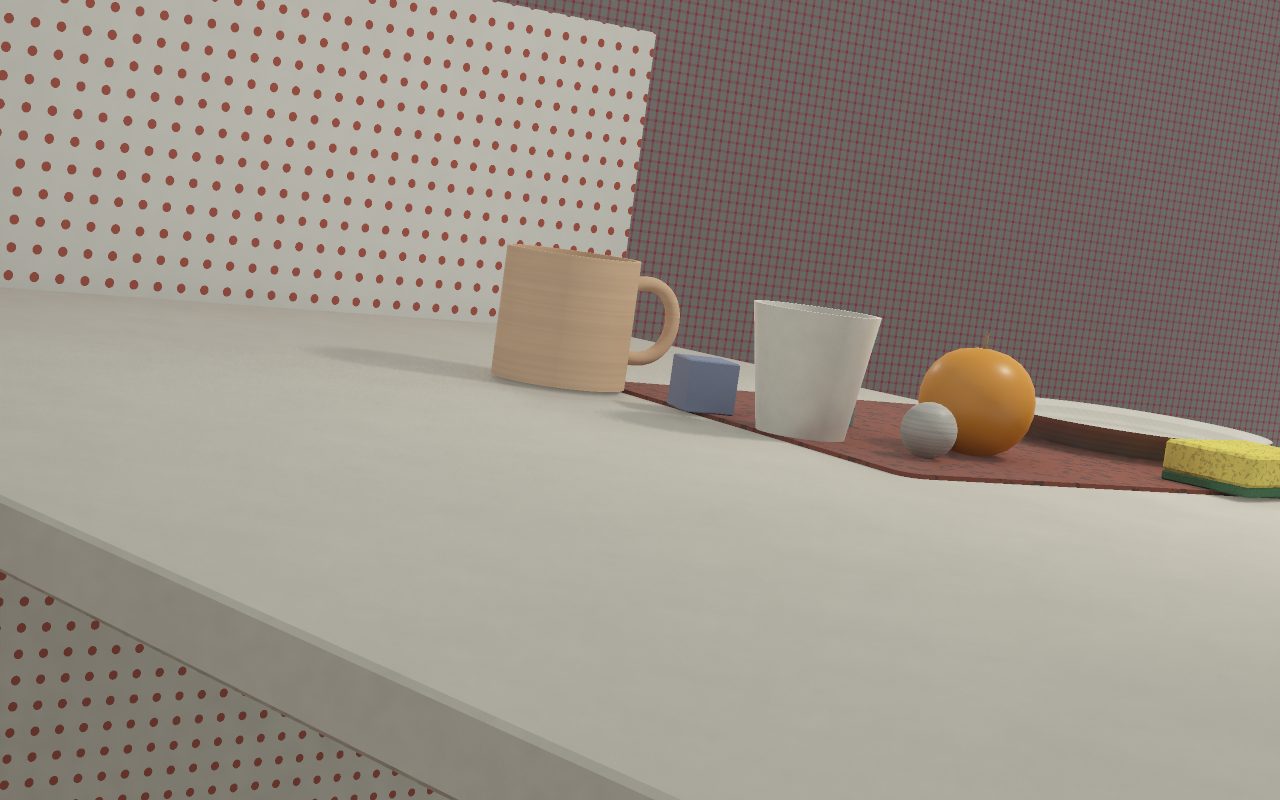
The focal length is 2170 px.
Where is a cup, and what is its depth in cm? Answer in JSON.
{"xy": [809, 368], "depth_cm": 130.8}
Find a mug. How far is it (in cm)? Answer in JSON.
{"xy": [574, 318], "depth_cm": 142.0}
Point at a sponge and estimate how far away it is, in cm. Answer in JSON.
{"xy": [1224, 466], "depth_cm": 134.4}
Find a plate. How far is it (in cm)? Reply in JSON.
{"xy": [1121, 421], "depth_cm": 162.2}
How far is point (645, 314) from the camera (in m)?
5.475
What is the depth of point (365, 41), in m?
1.802
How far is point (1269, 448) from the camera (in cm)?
140.2
